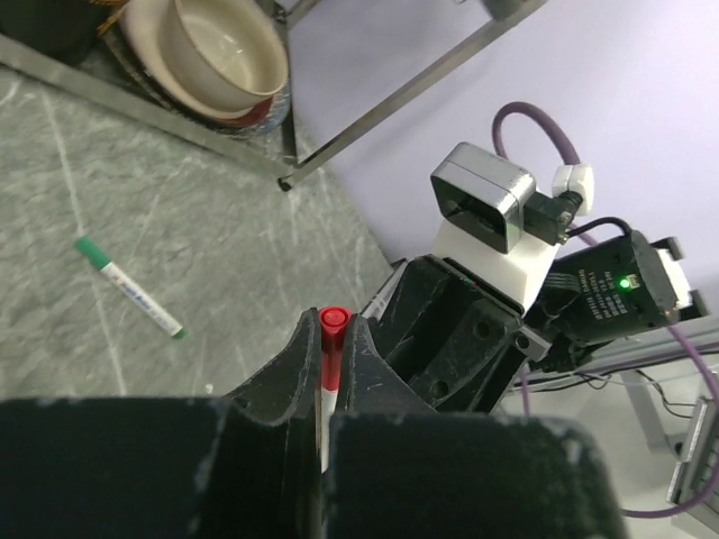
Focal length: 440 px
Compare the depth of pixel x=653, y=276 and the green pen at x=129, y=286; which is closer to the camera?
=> Pixel x=653, y=276.
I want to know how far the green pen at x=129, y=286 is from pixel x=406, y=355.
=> 28.9 cm.
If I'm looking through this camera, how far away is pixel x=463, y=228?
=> 22.2 cm.
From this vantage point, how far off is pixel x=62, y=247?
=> 36.9 cm.
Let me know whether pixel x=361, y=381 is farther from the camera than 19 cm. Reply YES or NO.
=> NO.
